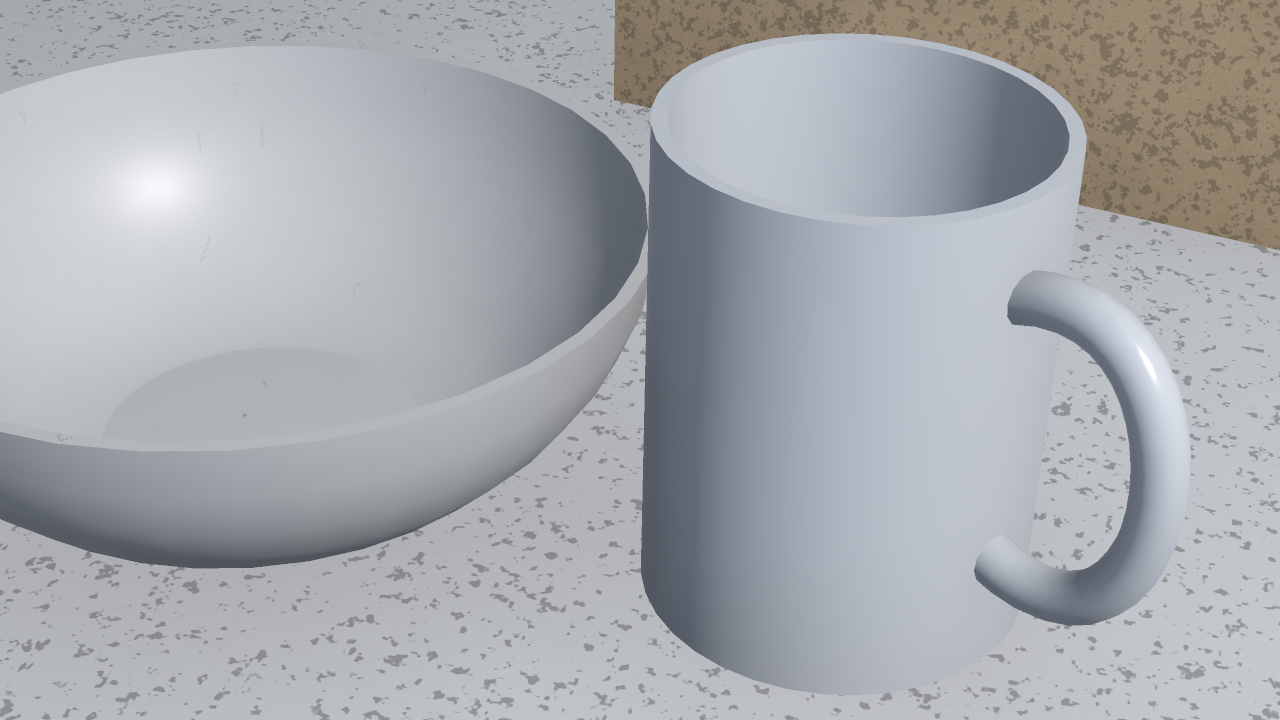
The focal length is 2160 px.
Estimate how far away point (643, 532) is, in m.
0.43
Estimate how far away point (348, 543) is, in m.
0.41
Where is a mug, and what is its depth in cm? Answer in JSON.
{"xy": [875, 364], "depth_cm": 36.7}
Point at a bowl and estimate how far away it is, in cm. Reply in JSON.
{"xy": [297, 294], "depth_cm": 51.1}
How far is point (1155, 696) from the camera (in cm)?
40.8
